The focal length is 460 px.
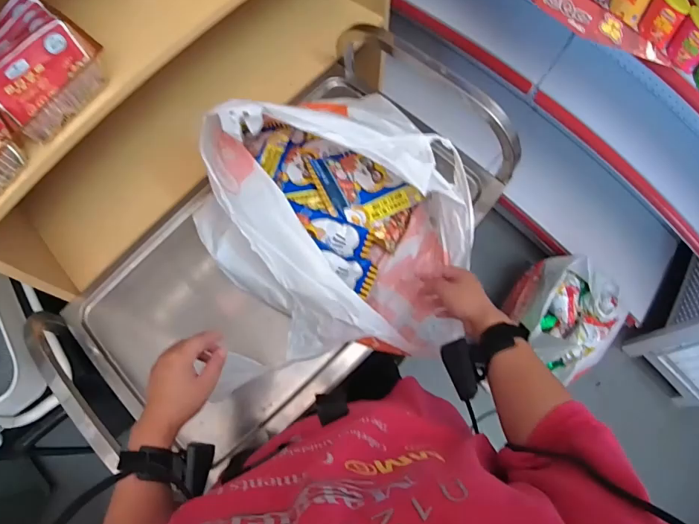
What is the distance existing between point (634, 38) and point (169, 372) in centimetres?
90.4

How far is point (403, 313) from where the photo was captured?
688mm

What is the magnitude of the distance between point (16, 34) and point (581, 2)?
0.937 meters

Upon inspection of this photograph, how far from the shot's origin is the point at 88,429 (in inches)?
19.97

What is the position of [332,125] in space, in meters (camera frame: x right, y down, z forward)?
(-0.019, -0.165, 0.544)

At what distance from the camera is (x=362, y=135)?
0.559m

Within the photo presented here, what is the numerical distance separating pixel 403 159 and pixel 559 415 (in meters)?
0.357

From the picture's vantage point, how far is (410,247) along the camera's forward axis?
72.0cm

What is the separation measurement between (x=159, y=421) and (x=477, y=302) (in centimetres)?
38.1

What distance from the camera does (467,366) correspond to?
504 mm

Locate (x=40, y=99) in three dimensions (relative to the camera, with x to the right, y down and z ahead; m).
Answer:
(-0.352, -0.183, 0.415)

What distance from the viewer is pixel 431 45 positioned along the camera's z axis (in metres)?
1.261

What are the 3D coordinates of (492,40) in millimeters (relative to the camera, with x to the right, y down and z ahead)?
(372, -522, 992)

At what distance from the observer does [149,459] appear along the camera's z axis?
1.273 ft

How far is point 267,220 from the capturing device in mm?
606

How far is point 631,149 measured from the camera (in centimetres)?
104.0
